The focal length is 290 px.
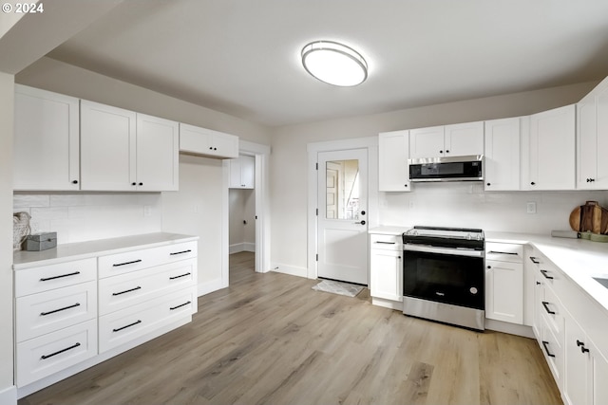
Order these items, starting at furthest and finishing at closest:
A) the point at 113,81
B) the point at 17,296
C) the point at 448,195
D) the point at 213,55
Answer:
1. the point at 448,195
2. the point at 113,81
3. the point at 213,55
4. the point at 17,296

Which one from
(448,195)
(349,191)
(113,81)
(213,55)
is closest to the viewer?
(213,55)

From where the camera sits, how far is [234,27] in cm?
201

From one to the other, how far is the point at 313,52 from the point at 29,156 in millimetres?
2209

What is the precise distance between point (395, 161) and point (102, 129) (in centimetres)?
307

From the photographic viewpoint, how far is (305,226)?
4715mm

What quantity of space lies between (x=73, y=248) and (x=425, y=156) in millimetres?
3549

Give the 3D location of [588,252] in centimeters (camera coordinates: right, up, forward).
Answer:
(213, -38, 216)

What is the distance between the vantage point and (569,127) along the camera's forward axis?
8.36ft

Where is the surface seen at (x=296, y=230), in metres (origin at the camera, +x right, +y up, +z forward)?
(-0.12, -0.46, 4.80)

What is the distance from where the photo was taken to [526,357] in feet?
7.89

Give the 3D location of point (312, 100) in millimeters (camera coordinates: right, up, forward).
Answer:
(98, 1245, 3512)

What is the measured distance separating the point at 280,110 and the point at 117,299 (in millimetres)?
2855

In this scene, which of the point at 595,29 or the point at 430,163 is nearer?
the point at 595,29

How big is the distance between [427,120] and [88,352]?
416 centimetres

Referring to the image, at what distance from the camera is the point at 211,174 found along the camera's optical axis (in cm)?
391

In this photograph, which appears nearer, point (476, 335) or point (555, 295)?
point (555, 295)

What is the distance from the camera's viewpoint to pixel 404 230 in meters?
3.49

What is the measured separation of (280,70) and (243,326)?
253 centimetres

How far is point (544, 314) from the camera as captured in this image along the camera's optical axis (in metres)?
2.18

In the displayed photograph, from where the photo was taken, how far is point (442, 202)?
11.8ft

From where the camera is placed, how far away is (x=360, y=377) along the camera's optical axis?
2.15m

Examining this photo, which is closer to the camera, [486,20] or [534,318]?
[486,20]
